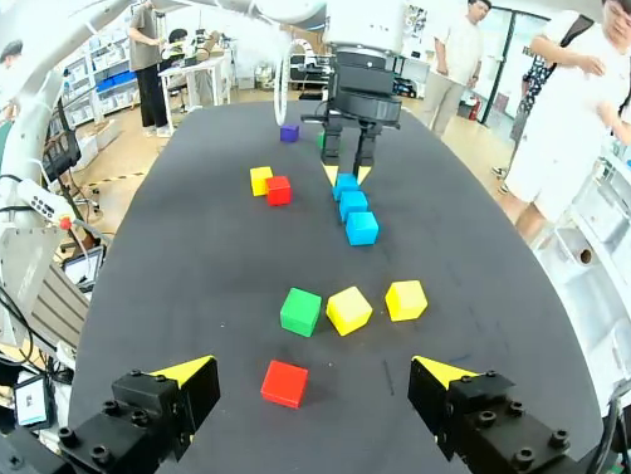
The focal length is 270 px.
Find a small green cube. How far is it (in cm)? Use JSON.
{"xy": [299, 311], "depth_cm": 23.1}
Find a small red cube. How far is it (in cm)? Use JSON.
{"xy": [285, 384], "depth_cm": 19.0}
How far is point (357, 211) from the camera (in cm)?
34.1
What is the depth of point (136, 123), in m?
2.35
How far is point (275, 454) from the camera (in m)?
0.18
